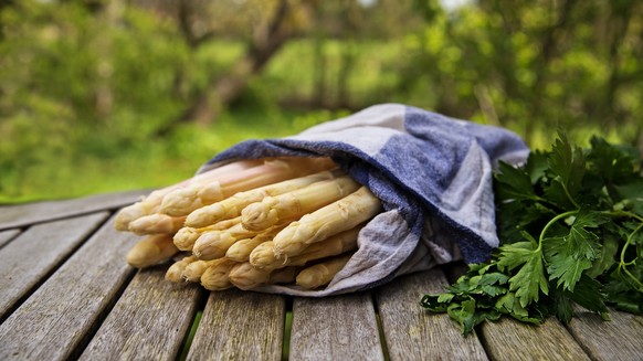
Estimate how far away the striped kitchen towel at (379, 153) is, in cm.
62.0
